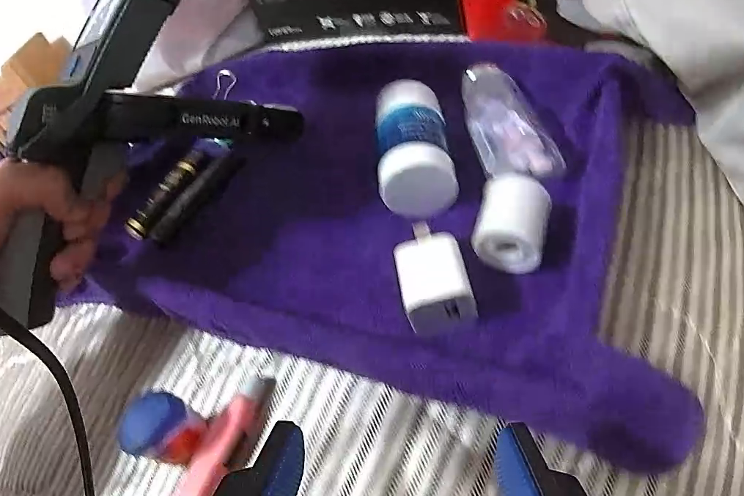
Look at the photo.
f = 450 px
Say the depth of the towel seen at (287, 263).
22.8 centimeters.
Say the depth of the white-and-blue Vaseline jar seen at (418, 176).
19.6 centimeters.
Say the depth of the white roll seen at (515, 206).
17.6 centimeters.
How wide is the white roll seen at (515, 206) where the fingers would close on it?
2.9 centimeters.
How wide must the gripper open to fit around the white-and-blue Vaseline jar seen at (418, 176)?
3.2 centimeters.
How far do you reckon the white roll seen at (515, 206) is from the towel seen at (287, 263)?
11.8 centimeters.
